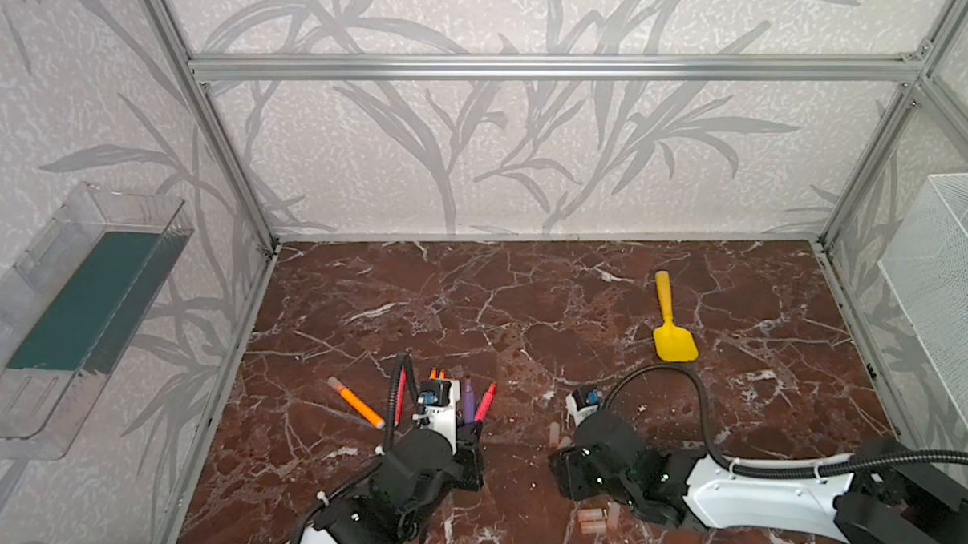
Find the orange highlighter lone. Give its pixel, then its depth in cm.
(373, 417), 96.7 cm
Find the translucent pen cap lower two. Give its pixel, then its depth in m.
(593, 519), 0.870 m
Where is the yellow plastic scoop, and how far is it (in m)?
(673, 343), 1.061 m
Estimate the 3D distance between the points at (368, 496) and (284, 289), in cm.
63.2
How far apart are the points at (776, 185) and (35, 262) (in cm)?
120.6
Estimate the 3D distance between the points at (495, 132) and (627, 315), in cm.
42.2
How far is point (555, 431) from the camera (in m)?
0.95
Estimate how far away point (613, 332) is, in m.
1.09
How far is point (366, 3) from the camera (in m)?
0.91
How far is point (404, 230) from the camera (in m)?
1.27
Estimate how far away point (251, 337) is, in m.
1.09
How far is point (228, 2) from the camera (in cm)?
89.9
